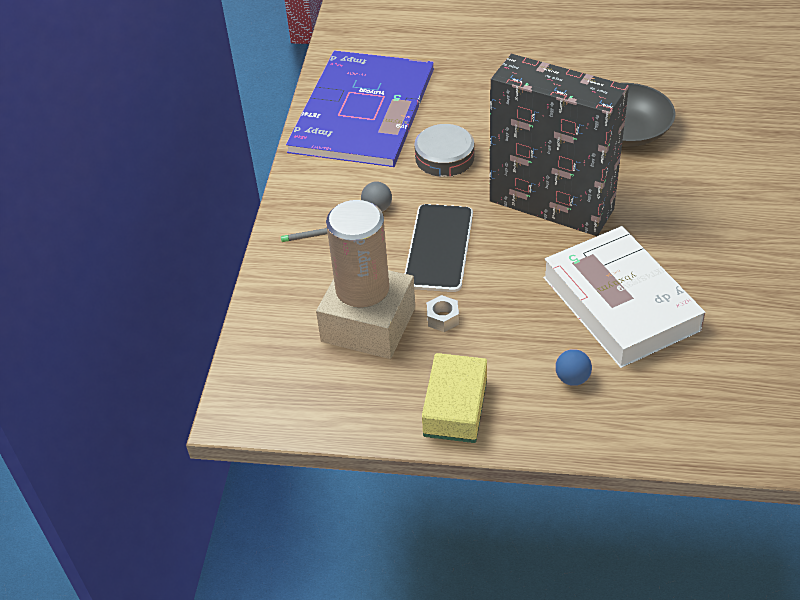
The range from the camera to the can seen at [358, 253] is 128 centimetres.
Looking through the camera, the surface at [501, 344] is about 138 centimetres away.
When the surface at [155, 396] and the surface at [66, 140] are compared by camera distance, the farther is the surface at [155, 396].
Seen from the camera, of the book seen at [623, 296] and the surface at [295, 153] the further one is the surface at [295, 153].
The nut seen at [442, 307] and the book seen at [623, 296] sit about 22 centimetres from each other.
As far as I can tell, the surface at [257, 592] is 211 centimetres from the camera.
Seen from the camera, the nut seen at [442, 307] lies at a depth of 141 centimetres.
The depth of the surface at [80, 597] is 161 centimetres.
